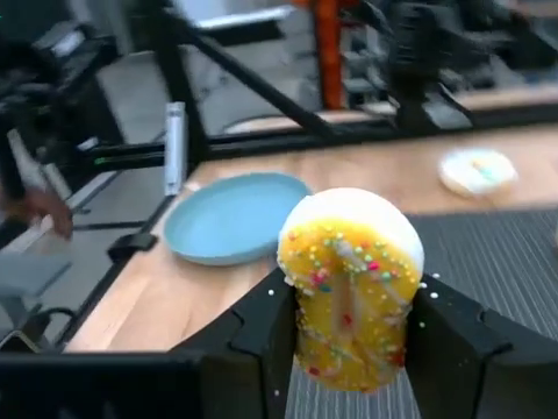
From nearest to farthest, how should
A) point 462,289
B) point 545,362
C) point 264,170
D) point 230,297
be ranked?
point 545,362 → point 462,289 → point 230,297 → point 264,170

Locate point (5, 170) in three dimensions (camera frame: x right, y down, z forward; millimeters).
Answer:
(-365, -52, 529)

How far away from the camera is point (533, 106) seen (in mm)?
561

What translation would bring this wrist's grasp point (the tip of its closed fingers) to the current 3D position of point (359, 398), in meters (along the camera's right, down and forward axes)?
(0.037, 0.111, 0.146)

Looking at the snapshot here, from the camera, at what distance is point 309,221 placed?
8.2 centimetres

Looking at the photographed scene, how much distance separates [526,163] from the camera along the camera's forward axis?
18.07 inches

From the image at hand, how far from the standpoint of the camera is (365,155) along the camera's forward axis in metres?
0.566

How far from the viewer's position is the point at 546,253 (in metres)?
0.327

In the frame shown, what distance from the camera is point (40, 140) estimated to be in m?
0.533

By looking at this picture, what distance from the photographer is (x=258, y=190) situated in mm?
520

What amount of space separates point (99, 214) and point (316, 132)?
221.1 centimetres

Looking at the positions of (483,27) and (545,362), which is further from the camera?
(483,27)

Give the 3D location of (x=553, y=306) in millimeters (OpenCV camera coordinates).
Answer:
(217, 77, 279)

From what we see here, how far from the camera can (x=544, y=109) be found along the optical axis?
541 mm

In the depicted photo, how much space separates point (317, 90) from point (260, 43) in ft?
3.879

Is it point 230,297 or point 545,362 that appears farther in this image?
point 230,297

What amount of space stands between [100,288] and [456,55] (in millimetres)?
437

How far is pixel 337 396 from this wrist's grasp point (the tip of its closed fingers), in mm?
189

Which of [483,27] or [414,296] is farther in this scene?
[483,27]

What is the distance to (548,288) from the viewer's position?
11.59 inches

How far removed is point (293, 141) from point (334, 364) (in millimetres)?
547

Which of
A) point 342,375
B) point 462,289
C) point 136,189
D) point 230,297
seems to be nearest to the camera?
point 342,375

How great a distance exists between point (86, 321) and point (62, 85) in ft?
1.318

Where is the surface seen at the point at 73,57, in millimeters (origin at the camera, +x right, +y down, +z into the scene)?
(-356, -264, 681)

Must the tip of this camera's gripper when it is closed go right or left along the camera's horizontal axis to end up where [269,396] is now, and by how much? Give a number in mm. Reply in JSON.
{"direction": "left", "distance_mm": 21}

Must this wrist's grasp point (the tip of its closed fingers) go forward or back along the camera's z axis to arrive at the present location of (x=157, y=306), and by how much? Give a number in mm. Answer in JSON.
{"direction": "forward", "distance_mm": 269}

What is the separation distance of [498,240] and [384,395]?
0.659 feet
